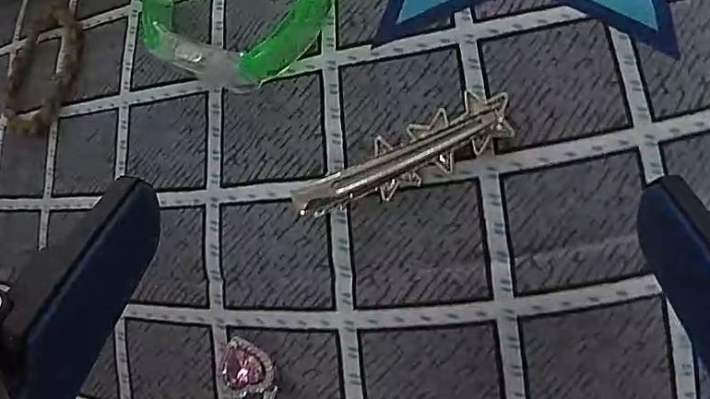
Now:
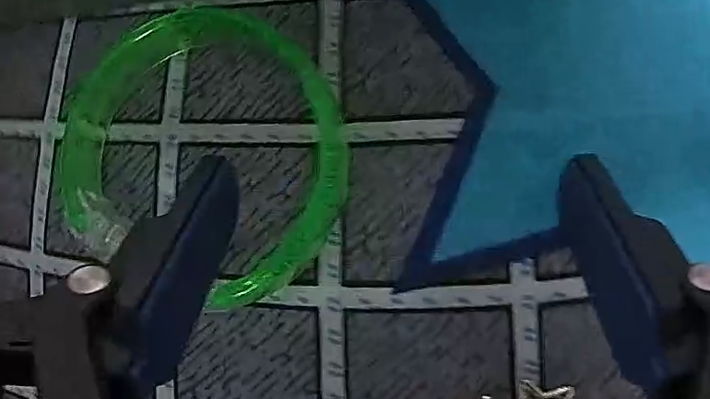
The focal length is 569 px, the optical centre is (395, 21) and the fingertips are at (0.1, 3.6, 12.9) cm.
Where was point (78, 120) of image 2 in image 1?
out of view
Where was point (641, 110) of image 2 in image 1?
out of view
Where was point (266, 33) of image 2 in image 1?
out of view
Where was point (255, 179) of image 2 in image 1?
out of view
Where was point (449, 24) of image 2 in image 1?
out of view
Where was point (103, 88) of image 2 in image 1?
out of view
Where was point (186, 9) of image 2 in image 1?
out of view
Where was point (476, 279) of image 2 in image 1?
[430, 29]
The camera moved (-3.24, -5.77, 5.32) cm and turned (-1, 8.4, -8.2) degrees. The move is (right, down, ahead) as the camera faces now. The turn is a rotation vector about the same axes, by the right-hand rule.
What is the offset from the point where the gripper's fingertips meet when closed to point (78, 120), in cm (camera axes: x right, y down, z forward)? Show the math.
In image 1: out of view, so can't triangulate
Depth ≈ 12.8 cm
Right of the camera ≈ -8.1 cm
Down from the camera ≈ 2.5 cm
Offset = (right, down, depth) − fingertips = (-8.1, 2.5, 12.8) − (0.1, 3.6, 12.9) = (-8.2, -1.1, -0.1) cm
If I closed now, would that point be between the fingertips? no
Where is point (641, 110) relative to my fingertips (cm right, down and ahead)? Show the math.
In image 1: out of view, so can't triangulate
Depth ≈ 12.7 cm
Right of the camera ≈ 5.9 cm
Down from the camera ≈ 2.1 cm
Offset = (right, down, depth) − fingertips = (5.9, 2.1, 12.7) − (0.1, 3.6, 12.9) = (5.8, -1.5, -0.2) cm
If I closed now, would that point be between the fingertips? no
